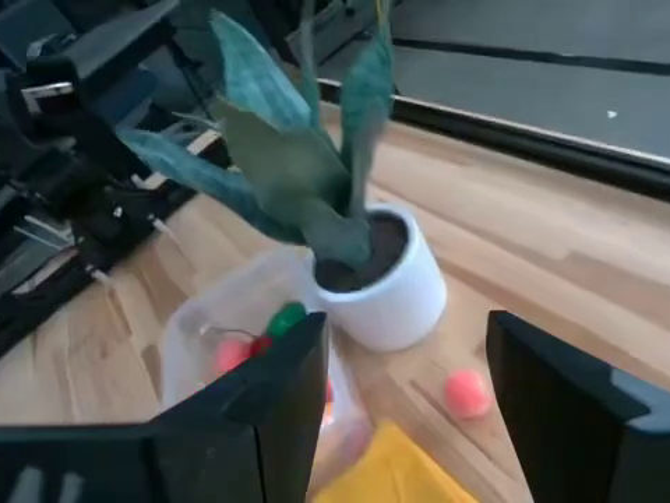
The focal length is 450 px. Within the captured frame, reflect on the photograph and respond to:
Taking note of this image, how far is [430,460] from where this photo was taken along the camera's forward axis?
27.8 cm

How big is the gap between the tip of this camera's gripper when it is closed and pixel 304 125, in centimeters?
23.1

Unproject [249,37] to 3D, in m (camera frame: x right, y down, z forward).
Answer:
(-0.058, -0.146, 0.312)

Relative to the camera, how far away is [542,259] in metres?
0.346

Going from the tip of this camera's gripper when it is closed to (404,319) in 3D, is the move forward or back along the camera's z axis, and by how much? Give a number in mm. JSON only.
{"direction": "forward", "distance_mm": 225}

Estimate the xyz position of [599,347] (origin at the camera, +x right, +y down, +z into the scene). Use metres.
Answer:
(0.174, 0.063, 0.283)

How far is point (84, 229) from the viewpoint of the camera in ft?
2.153

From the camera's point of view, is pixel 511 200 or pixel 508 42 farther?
pixel 508 42

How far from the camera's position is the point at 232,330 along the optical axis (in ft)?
1.314

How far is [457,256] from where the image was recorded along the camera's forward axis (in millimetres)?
388

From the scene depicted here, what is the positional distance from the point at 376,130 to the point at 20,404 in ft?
1.784

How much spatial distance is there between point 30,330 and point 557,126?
1744 millimetres

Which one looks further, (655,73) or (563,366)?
(655,73)

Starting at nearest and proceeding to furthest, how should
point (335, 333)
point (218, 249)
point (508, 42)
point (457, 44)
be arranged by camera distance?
point (335, 333)
point (218, 249)
point (508, 42)
point (457, 44)

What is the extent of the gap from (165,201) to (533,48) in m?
2.069

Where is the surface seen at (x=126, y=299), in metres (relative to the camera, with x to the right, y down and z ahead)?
(-0.265, 0.062, 0.599)

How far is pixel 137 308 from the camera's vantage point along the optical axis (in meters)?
0.575

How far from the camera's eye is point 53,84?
19.84 inches

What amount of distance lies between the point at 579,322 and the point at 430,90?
2194 millimetres

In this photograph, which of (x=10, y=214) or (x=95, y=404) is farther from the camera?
(x=10, y=214)

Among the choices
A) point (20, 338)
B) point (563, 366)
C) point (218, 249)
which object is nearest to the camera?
point (563, 366)

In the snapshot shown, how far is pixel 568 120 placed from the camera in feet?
5.503

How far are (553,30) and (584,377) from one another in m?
2.571

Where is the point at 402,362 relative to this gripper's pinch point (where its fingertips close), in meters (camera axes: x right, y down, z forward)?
(0.034, 0.067, 0.240)

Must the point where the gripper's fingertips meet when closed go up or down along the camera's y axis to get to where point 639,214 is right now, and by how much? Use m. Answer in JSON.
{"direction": "up", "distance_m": 0.047}

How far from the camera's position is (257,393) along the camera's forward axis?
0.068m

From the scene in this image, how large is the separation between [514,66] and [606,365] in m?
2.351
